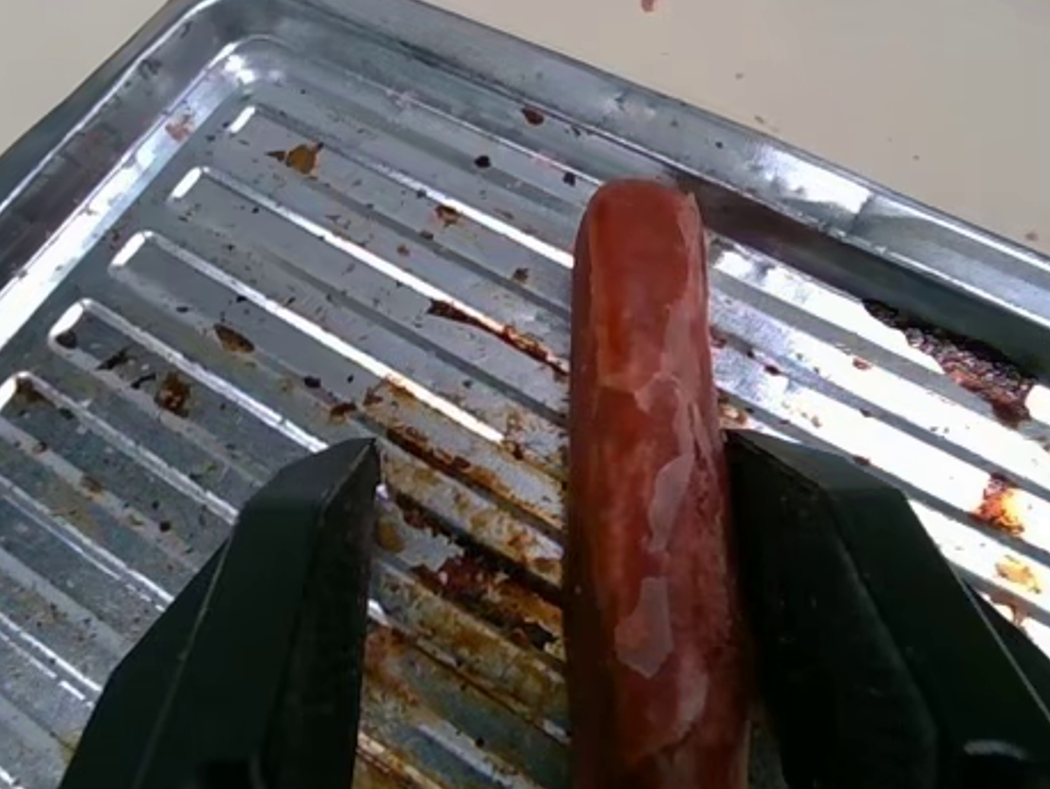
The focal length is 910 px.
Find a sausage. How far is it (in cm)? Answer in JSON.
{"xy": [652, 620], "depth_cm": 8.0}
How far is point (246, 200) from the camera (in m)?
0.132
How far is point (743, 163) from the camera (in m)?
0.118
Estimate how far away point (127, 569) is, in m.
0.111
